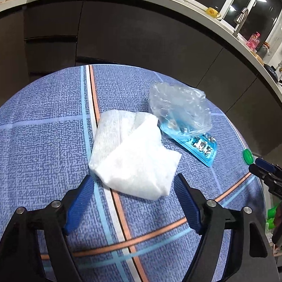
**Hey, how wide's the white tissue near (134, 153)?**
It measures about 103 mm.

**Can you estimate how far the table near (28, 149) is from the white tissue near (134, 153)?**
Around 129 mm.

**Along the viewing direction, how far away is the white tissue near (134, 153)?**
Close to 141 mm.

